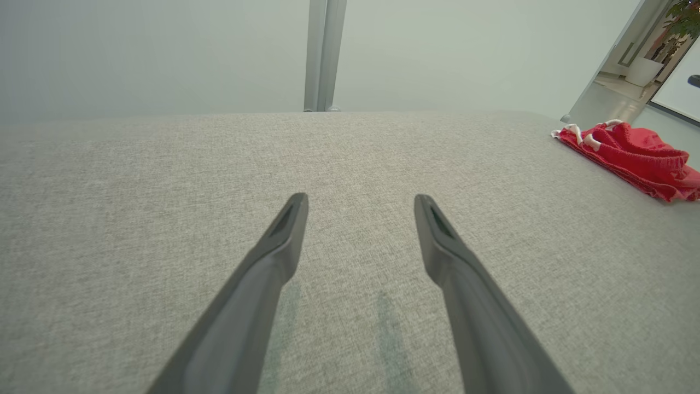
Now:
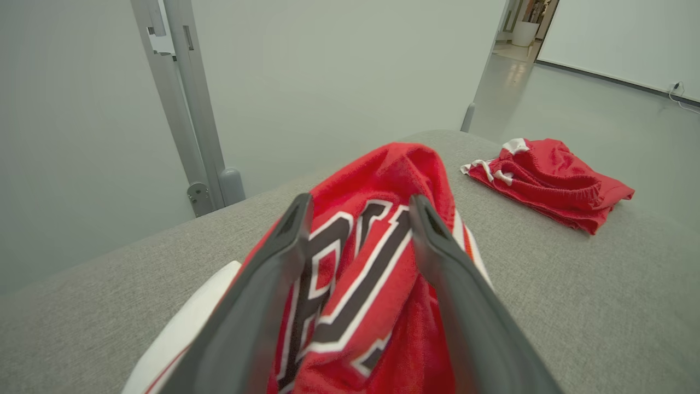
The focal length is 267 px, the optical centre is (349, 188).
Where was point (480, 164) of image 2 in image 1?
[573, 127]
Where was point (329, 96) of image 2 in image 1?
[433, 65]
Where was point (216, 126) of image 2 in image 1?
[337, 65]
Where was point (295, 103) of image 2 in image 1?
[403, 63]
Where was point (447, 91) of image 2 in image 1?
[544, 93]
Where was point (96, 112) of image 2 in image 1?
[262, 26]
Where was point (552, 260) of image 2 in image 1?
[624, 202]
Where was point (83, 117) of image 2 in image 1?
[253, 27]
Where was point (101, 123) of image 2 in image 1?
[262, 36]
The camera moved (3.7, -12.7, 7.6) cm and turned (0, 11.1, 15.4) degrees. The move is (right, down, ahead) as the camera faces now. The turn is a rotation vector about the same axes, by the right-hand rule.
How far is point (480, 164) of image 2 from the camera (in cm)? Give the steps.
Match in image 1: (573, 127)
Lens distortion: small
Without the rotation = (573, 127) rotated by (0, -11.1, -15.4) degrees = (477, 90)
Parallax in y = 90 - 164 = -74 px
Pixels from centre = 90 - 188 = -98 px
Depth = (focal length * move down - pixels from centre * move ahead) / parallax = (267 * (-12.7) - (-98) * 7.6) / (-74) = (-3390.9 - (-744.8)) / (-74) = -2646.1 / (-74) = 35.8 cm
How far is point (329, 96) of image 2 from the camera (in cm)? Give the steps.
Match in image 1: (433, 65)
Lens distortion: small
Without the rotation = (433, 65) rotated by (0, -11.1, -15.4) degrees = (345, 58)
Parallax in y = 58 - 96 = -38 px
Pixels from centre = 58 - 188 = -130 px
Depth = (focal length * move down - pixels from centre * move ahead) / parallax = (267 * (-12.7) - (-130) * 7.6) / (-38) = (-3390.9 - (-988)) / (-38) = -2402.9 / (-38) = 63.2 cm
